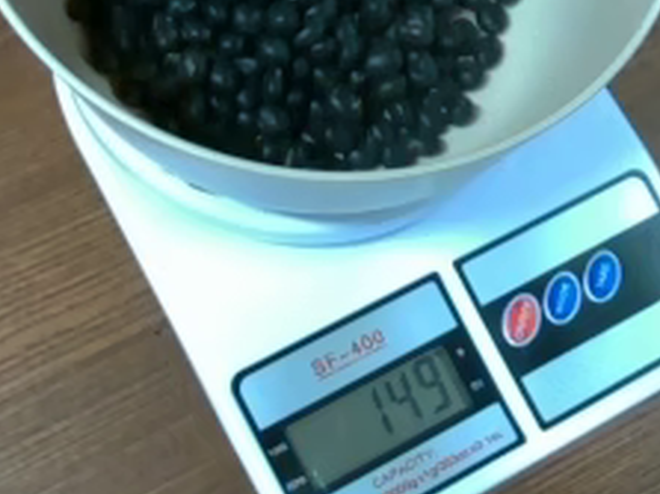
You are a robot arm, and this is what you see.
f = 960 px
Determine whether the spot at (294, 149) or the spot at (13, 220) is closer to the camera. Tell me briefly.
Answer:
That's the spot at (294, 149).
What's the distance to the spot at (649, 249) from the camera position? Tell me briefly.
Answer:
It's about 28.8 centimeters away.
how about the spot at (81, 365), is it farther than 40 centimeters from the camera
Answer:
No
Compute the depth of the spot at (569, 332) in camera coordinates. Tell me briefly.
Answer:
I'd say 28.0 centimeters.
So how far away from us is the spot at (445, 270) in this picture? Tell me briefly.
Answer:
27.9 centimeters or so.
